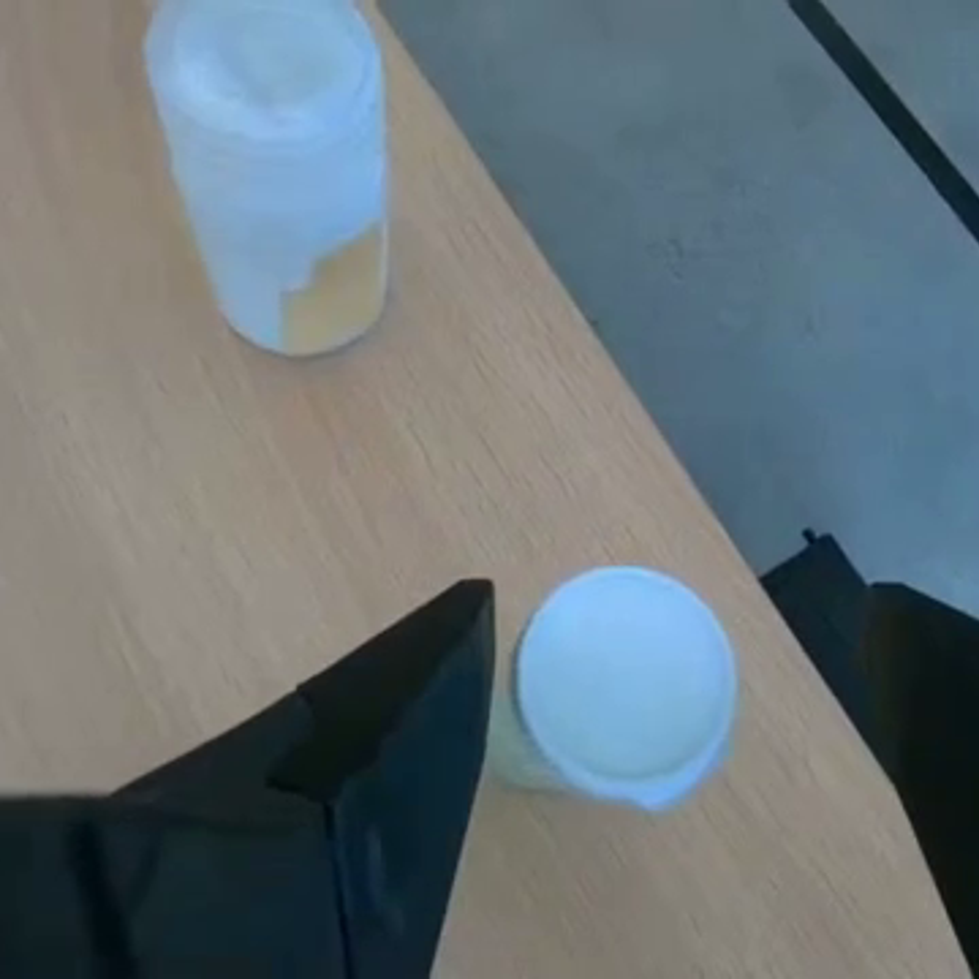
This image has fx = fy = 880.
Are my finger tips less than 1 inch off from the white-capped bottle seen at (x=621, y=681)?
Yes.
